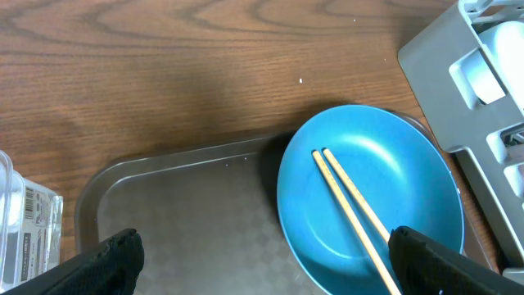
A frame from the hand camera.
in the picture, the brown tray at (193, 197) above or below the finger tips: above
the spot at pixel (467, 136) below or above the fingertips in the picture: above
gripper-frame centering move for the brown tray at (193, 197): left: 0.070 m, down: 0.091 m
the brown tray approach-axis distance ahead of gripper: 0.148 m
